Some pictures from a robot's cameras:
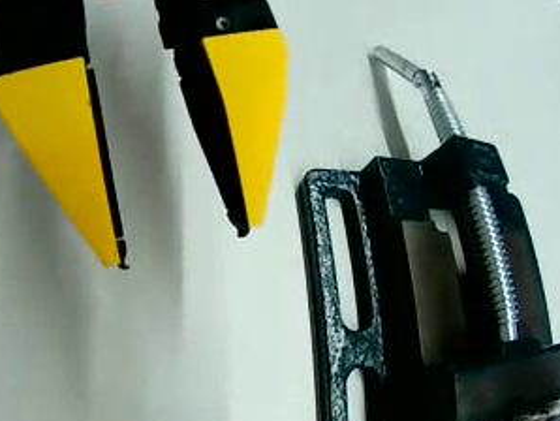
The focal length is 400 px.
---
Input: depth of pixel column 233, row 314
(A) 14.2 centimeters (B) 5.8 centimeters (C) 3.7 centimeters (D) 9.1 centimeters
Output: (A) 14.2 centimeters
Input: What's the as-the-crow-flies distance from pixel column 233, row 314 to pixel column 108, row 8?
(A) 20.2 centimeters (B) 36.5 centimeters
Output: (A) 20.2 centimeters
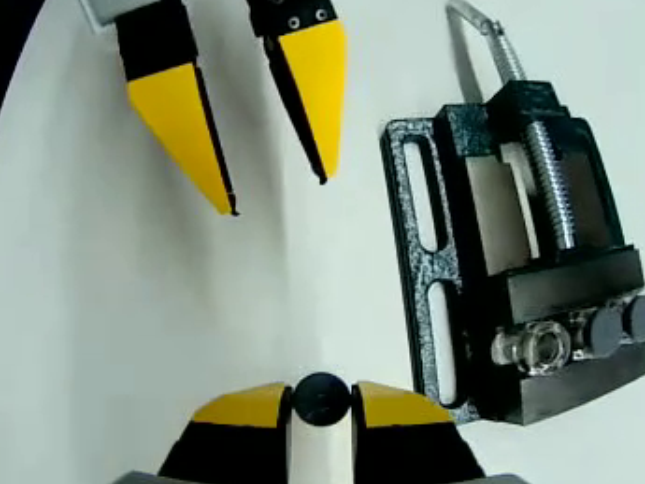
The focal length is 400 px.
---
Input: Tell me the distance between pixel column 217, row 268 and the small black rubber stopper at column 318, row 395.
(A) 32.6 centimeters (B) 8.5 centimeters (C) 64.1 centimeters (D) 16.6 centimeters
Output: (B) 8.5 centimeters
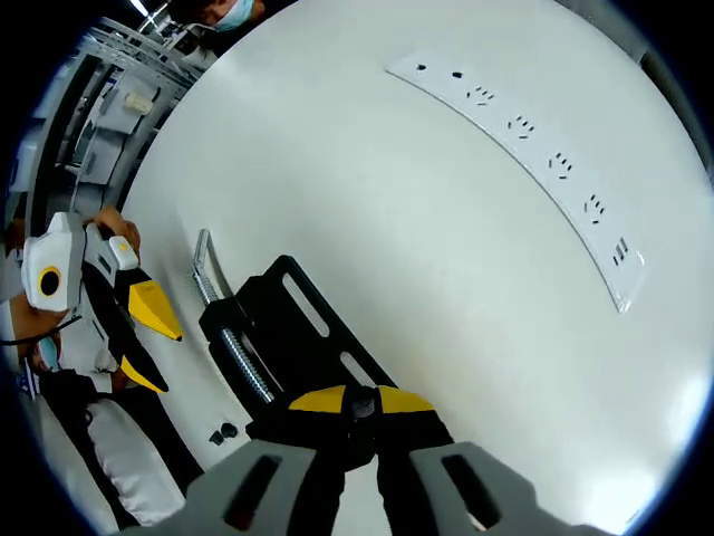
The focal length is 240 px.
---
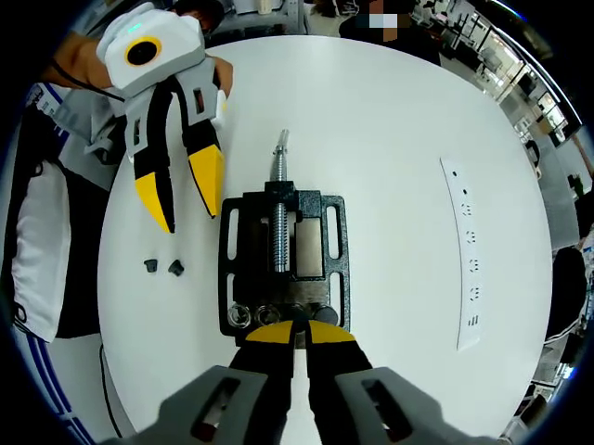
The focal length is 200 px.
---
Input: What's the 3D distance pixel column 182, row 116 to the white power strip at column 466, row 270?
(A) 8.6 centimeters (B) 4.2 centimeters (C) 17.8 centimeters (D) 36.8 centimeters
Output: (D) 36.8 centimeters
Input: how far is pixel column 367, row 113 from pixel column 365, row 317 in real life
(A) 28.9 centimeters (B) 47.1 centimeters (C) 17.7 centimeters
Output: (A) 28.9 centimeters
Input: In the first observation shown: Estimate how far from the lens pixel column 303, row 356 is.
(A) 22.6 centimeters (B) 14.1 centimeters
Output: (B) 14.1 centimeters
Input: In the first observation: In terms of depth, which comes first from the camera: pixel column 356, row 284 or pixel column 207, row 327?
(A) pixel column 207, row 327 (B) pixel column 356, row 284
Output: (A) pixel column 207, row 327
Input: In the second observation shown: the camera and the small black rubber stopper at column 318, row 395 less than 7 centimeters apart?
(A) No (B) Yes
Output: (A) No
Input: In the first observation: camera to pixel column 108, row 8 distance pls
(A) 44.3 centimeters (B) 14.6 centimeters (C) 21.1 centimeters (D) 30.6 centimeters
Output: (C) 21.1 centimeters
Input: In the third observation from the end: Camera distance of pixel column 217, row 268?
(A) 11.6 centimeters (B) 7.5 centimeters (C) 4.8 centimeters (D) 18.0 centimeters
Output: (D) 18.0 centimeters
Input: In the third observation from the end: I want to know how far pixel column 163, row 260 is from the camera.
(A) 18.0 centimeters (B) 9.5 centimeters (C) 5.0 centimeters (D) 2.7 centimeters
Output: (A) 18.0 centimeters
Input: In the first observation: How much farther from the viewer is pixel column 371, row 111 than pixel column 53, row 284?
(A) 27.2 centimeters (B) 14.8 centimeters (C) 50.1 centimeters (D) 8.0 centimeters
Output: (D) 8.0 centimeters
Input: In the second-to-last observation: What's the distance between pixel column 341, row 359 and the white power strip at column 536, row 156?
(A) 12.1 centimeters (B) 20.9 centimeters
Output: (B) 20.9 centimeters
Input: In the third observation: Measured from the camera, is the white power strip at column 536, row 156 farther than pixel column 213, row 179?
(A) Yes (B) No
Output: (B) No
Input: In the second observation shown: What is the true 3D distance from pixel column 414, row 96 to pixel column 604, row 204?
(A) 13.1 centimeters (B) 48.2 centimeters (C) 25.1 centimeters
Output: (A) 13.1 centimeters
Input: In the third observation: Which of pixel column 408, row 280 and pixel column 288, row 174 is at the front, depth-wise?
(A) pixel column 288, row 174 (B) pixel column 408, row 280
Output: (B) pixel column 408, row 280
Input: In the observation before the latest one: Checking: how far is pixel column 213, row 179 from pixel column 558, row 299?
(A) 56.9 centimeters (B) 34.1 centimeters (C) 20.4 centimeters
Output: (B) 34.1 centimeters
